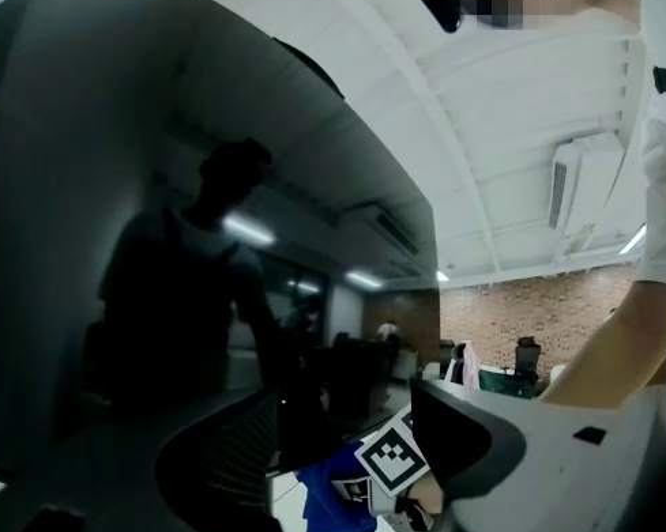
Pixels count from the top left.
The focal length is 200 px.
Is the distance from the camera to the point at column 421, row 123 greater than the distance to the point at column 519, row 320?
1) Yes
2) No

2

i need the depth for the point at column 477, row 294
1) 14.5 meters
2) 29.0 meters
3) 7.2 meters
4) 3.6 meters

4

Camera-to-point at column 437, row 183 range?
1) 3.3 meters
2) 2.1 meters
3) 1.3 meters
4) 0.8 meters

2

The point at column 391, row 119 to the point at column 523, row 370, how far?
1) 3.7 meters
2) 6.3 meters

1

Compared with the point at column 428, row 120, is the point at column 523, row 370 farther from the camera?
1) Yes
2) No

1

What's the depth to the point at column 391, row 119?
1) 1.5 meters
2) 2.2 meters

1

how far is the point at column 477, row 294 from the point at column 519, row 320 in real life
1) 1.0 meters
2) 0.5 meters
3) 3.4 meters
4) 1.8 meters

1

